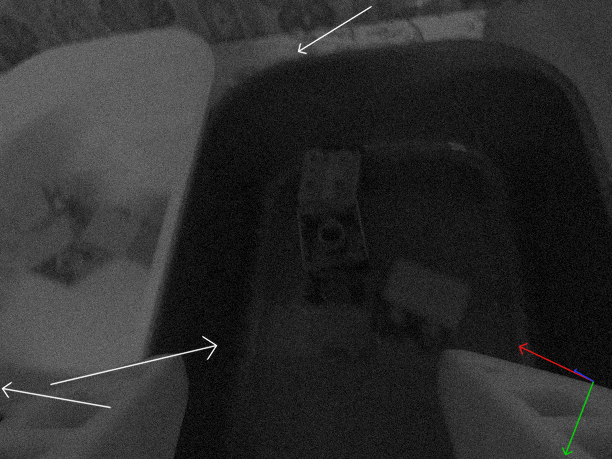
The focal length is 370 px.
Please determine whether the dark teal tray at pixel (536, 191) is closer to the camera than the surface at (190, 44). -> yes
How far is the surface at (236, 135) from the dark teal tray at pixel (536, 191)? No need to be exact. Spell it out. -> fifteen centimetres
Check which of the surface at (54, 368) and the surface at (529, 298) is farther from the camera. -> the surface at (54, 368)
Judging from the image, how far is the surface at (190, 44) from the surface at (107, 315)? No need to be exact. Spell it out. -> sixteen centimetres
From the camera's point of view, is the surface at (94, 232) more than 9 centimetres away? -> yes
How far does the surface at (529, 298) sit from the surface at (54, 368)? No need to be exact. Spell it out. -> twenty-five centimetres
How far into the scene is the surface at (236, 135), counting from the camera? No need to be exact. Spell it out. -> nineteen centimetres
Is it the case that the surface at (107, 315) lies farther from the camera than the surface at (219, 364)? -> yes
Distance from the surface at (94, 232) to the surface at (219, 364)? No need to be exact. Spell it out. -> ten centimetres
